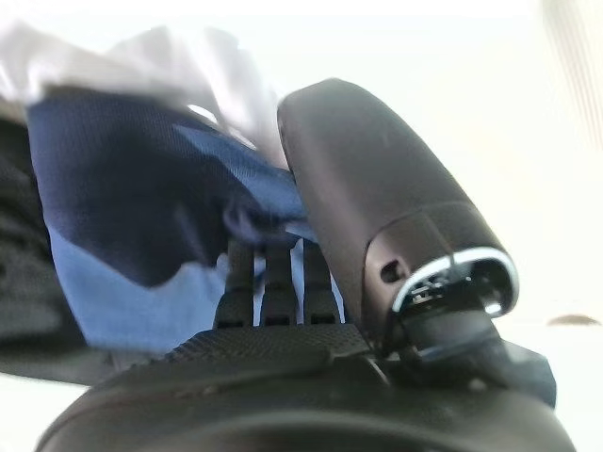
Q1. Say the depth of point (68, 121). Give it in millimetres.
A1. approx. 131 mm

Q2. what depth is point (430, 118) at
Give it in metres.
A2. approx. 0.209 m

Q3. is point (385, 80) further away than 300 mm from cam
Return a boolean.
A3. false

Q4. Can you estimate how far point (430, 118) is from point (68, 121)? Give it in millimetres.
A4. approx. 218 mm

